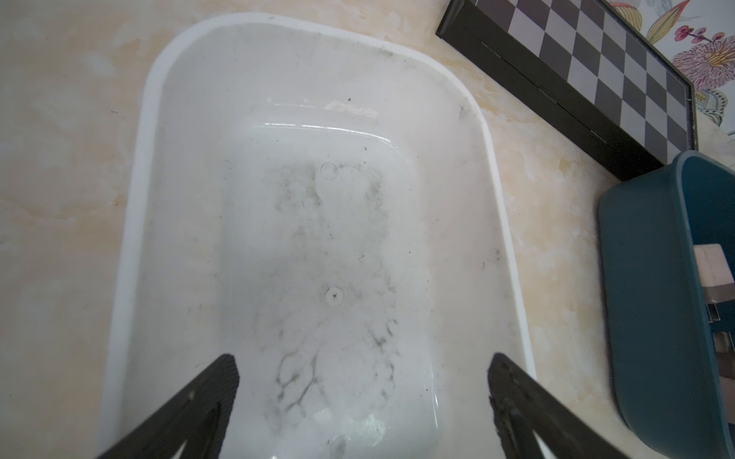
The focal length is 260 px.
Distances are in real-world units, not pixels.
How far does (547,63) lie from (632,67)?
5.54 inches

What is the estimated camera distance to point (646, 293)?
8.12 inches

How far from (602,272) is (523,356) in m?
0.200

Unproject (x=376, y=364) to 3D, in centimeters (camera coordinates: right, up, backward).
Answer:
(0.7, -8.3, -16.2)

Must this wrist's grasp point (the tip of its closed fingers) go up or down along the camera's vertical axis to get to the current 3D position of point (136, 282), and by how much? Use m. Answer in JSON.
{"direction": "up", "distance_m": 0.033}

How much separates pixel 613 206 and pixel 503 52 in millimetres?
173

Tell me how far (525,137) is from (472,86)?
7.1 centimetres

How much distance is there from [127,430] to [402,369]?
13.4 centimetres

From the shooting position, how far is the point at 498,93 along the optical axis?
25.6 cm

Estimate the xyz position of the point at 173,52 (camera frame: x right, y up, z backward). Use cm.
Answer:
(-7.4, 6.3, -10.0)

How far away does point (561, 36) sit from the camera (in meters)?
0.247

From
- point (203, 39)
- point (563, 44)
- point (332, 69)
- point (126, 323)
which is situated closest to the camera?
point (126, 323)

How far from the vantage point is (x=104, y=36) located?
0.154 meters

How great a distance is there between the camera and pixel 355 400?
154 mm

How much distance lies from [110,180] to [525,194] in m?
0.302

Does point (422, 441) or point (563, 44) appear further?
point (563, 44)

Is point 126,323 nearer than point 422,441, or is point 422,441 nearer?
point 126,323

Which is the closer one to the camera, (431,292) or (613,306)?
(431,292)

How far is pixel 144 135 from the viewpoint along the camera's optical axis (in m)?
0.091

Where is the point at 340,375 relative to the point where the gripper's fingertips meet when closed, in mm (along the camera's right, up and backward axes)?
(-14, -34, -59)

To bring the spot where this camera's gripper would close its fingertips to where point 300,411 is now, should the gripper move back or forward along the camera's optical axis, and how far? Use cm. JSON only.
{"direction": "forward", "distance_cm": 4.9}

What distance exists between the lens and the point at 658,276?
20.2 cm

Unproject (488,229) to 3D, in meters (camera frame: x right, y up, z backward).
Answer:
(0.069, -0.003, -0.143)

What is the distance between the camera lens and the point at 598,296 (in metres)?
0.240

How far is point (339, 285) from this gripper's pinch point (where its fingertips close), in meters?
0.073

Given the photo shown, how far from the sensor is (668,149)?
266 mm

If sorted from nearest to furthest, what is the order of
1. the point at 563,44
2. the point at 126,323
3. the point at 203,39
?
the point at 126,323 → the point at 203,39 → the point at 563,44
